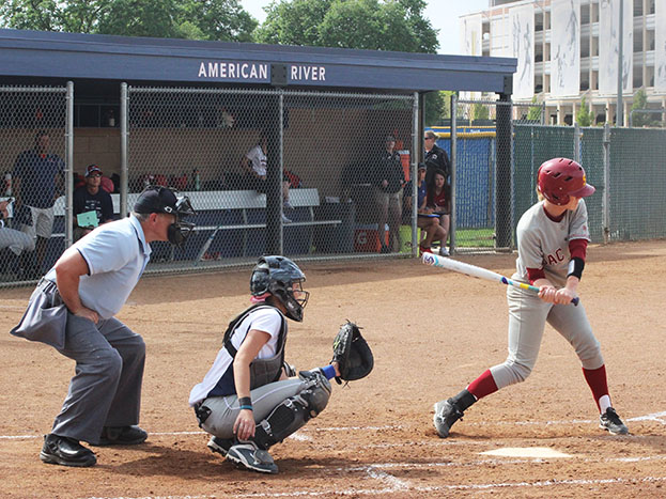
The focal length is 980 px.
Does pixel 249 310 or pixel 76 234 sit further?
pixel 76 234

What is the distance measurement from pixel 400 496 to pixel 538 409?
2420mm

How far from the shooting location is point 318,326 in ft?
33.6

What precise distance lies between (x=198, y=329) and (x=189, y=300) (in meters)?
2.01

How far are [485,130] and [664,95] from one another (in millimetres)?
44745

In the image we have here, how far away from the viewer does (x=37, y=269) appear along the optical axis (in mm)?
13605

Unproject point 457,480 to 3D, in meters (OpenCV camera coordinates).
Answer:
(0.63, 1.17, 4.97)

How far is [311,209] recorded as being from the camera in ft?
57.1

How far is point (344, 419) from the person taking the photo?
21.7 ft

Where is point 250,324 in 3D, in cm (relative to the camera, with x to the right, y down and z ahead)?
(-43, 39, 514)

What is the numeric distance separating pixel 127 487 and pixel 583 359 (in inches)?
118

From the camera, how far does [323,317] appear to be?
35.5ft

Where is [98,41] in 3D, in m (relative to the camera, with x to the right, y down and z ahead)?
(-3.27, -2.91, 13.81)

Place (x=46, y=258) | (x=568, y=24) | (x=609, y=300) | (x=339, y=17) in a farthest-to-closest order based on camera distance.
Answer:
1. (x=568, y=24)
2. (x=339, y=17)
3. (x=46, y=258)
4. (x=609, y=300)

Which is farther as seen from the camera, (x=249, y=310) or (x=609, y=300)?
(x=609, y=300)

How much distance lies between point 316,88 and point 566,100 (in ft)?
190

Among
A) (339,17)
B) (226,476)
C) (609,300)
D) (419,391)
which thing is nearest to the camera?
(226,476)

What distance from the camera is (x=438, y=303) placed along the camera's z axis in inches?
470

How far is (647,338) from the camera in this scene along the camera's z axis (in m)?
9.59

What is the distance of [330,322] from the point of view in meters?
10.5

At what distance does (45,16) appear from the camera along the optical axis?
49.8m

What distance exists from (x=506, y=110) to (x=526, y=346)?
1201 centimetres

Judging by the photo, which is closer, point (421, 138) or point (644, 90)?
point (421, 138)
